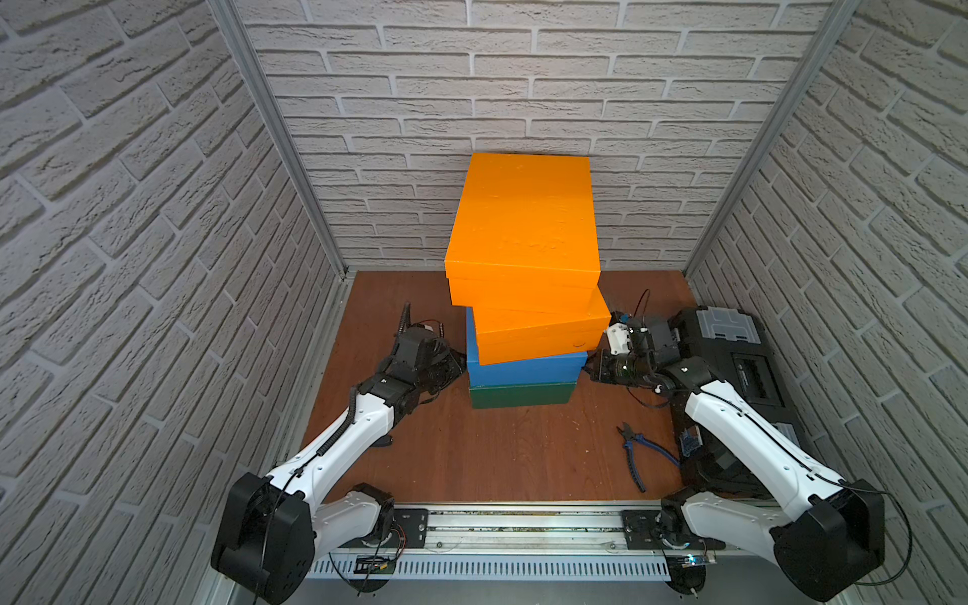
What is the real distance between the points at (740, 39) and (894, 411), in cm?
76.6
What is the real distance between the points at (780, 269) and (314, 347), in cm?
125.6
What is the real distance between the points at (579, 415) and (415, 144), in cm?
80.7
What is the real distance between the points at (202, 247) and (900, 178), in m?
1.221
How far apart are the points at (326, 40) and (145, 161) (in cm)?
43.0
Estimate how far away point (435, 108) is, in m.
0.872
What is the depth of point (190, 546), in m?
0.666
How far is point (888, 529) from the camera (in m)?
0.632
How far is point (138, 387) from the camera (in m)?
0.559
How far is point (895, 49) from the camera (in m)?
0.619
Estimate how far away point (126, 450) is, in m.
0.543
